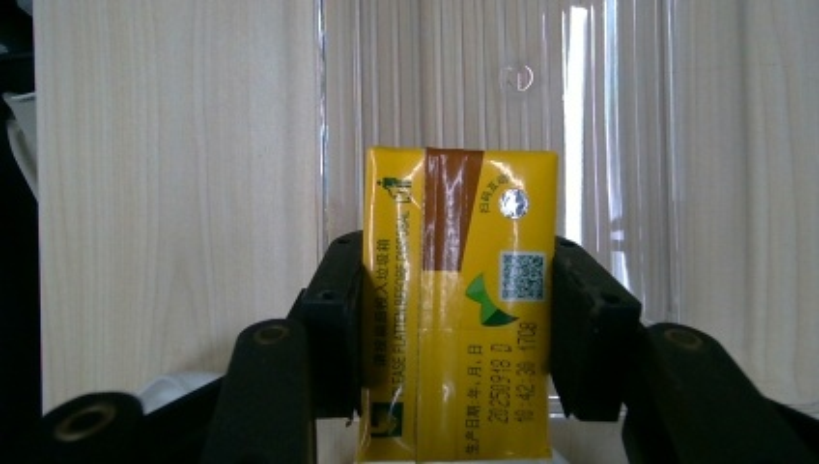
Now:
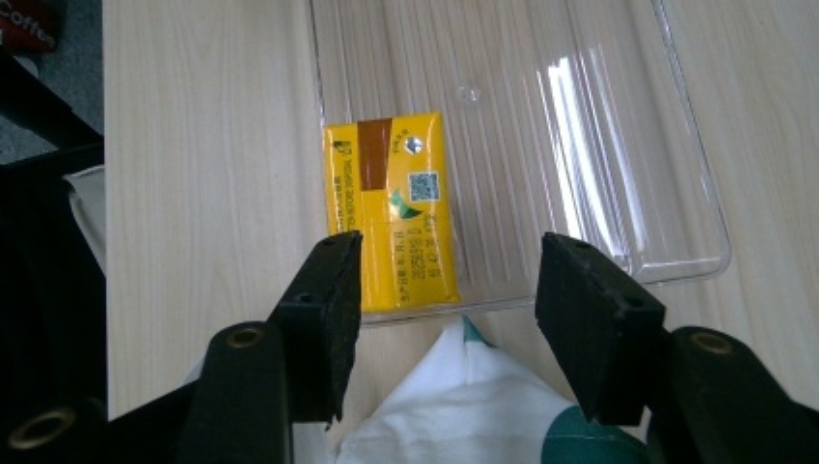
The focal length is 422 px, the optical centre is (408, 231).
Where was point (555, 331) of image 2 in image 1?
on the gripper
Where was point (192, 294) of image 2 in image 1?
[147, 292]
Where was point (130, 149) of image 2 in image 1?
[70, 95]
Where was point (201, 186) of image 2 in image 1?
[163, 157]
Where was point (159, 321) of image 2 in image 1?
[106, 319]
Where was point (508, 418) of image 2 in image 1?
out of view
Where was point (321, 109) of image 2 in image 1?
[323, 73]
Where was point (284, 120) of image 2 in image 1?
[274, 82]
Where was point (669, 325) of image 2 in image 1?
hidden
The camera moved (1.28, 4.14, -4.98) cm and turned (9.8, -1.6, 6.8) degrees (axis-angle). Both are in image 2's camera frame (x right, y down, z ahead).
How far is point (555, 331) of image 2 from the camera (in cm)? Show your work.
Same point in image 1: it moves with the camera, so can't triangulate
Depth by eye ≈ 9.0 cm
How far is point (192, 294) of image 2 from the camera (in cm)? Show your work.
Same point in image 1: (147, 292)
Lens distortion: small
With the camera's turn undone = (147, 292) rotated by (-9.8, 1.6, -6.8) degrees = (165, 398)
Disparity in y = 398 - 294 = 104 px
Pixels from centre = 398 - 231 = 167 px
Depth = (focal length × move down - pixels from centre × move ahead) / disparity = (422 × 4.14 - 167 × (-4.98)) / 104 = (1747.08 - (-831.66)) / 104 = 2578.74 / 104 = 24.8 cm
